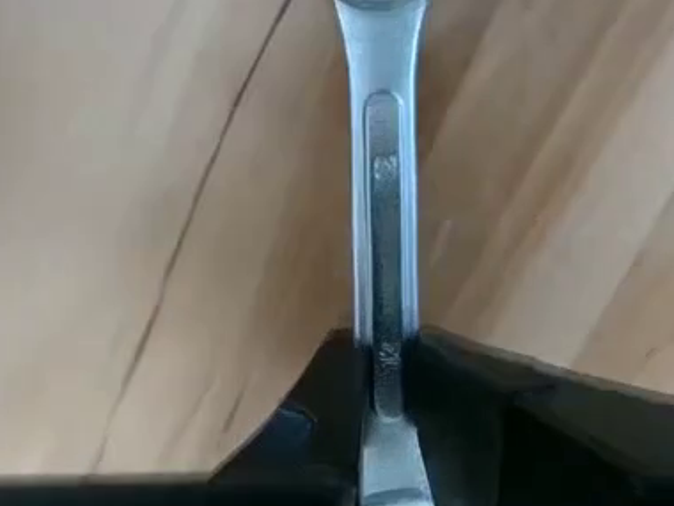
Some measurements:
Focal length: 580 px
**From this vantage point, how far off is the silver wrench seen at (384,203)?**
0.101 metres

**From this vantage point, how far off is the spot at (625,217)?**
0.113 metres

**The spot at (440,153) is how far from the camera?**
0.110 metres

**Distance of the spot at (180,284) from the lens?**
0.118 metres

**Find the distance between the spot at (266,238) and the camera.**
0.115 metres

**Give the depth of the spot at (568,66) relative to the camera.**
0.106 metres

**What is the distance between the camera and the spot at (641,130)?**
0.108 metres

**Determine the distance from the silver wrench seen at (384,203) to the spot at (625,217).**
0.050 metres

